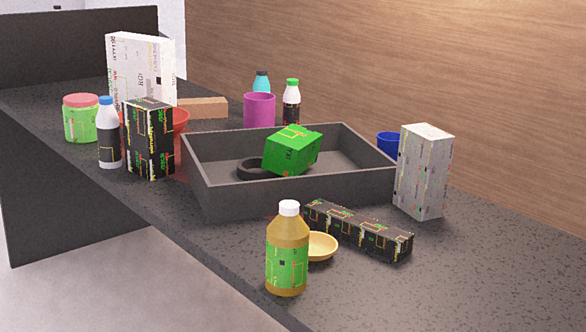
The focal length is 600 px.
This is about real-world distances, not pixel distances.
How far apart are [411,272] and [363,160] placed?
1.396 feet

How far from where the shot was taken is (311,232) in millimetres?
1061

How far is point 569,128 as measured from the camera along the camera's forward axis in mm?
1238

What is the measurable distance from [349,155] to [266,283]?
1.907 ft

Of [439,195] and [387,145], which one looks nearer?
[439,195]

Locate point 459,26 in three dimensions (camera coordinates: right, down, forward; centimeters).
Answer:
(38.0, -31.9, 137.9)

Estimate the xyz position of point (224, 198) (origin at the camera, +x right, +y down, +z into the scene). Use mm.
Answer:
(-126, 61, 1113)

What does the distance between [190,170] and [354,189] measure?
34.5 centimetres

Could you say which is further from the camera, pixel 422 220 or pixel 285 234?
pixel 422 220

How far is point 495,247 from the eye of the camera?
1082mm

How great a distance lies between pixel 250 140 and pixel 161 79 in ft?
1.14

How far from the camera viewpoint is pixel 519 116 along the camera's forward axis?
51.78 inches

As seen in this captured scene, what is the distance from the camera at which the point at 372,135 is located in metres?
1.66

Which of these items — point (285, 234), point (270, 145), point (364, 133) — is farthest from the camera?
point (364, 133)

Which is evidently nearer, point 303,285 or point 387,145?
point 303,285

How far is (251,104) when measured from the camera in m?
1.55

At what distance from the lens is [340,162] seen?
142.2cm

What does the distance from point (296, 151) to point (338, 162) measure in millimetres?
203

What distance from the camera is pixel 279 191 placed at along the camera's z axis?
3.762 feet

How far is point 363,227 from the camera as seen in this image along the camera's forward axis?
3.445 feet

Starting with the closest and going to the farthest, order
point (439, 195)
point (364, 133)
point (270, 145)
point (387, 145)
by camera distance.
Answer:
point (439, 195) → point (270, 145) → point (387, 145) → point (364, 133)

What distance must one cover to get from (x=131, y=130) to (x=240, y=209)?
329 millimetres

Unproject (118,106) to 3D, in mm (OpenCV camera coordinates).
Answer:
(-488, -165, 1686)
